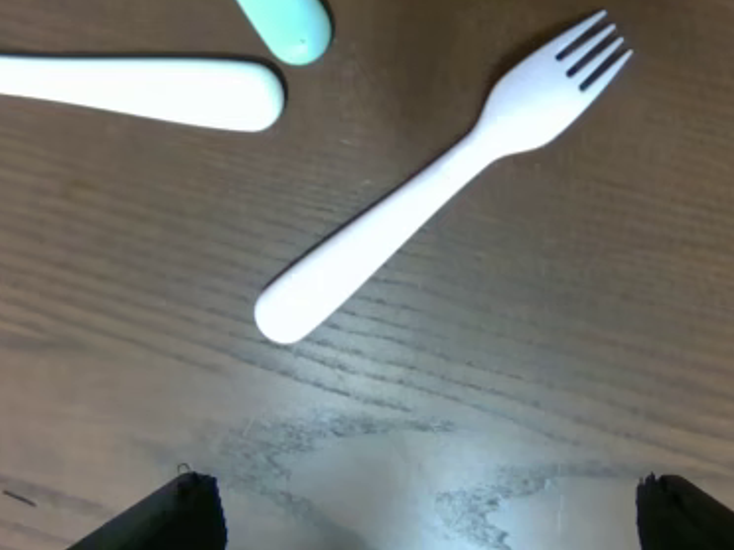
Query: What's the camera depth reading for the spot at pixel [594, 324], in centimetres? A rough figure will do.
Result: 23cm
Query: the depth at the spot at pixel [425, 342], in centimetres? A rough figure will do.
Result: 24cm
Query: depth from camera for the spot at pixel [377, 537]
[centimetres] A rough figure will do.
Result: 26cm
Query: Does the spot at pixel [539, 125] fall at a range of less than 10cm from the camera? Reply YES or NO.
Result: NO
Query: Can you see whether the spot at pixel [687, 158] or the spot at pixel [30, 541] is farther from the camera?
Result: the spot at pixel [30, 541]
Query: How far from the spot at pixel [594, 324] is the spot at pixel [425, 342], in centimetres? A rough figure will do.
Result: 6cm
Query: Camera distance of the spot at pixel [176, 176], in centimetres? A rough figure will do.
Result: 23cm
